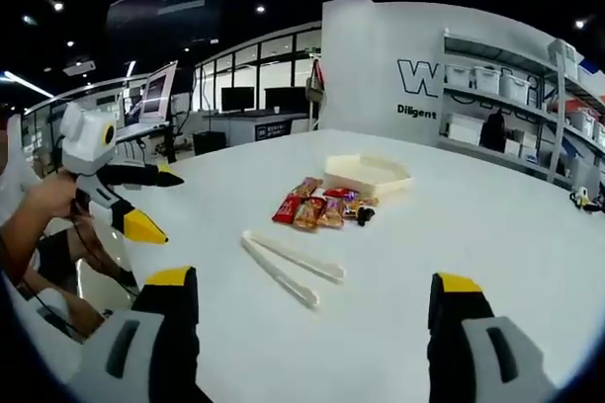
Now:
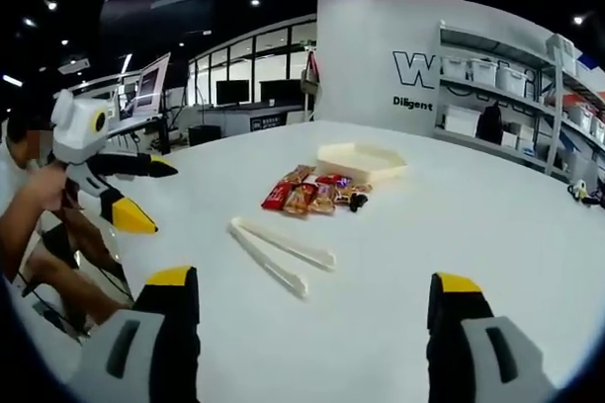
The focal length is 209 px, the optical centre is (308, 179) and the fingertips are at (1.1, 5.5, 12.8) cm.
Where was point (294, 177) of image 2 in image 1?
[302, 190]
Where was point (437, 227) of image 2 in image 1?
[440, 240]
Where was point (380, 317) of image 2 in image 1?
[385, 326]
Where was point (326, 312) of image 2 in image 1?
[336, 322]
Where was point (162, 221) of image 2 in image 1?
[172, 232]
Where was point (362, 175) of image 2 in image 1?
[368, 188]
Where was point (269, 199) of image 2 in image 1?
[279, 212]
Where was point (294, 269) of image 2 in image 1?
[306, 283]
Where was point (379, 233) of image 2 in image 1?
[385, 246]
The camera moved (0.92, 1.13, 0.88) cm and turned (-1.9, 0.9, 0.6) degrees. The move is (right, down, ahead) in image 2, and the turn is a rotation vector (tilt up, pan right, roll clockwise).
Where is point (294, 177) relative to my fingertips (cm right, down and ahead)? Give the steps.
In image 1: (302, 190)
Lens distortion: small
With the camera's turn undone = (302, 190) rotated by (1.9, -0.9, -0.6) degrees = (299, 183)
Parallax in y = 183 - 177 = 6 px, too small to triangulate
Estimated depth: about 37.9 cm
Right of the camera: about -2.7 cm
Down from the camera: about -0.5 cm
From the fingertips = (right, down, depth) - fingertips = (-2.7, -0.5, 37.9) - (1.1, 5.5, 12.8) = (-3.8, -6.0, 25.1) cm
Between the fingers? no
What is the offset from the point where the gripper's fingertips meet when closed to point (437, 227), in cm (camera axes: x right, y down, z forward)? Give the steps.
In image 1: (440, 240)
Lens distortion: too large to triangulate
Estimated depth: about 25.5 cm
Right of the camera: about 18.5 cm
Down from the camera: about 6.9 cm
From the fingertips = (right, down, depth) - fingertips = (18.5, 6.9, 25.5) - (1.1, 5.5, 12.8) = (17.4, 1.4, 12.7) cm
Between the fingers? no
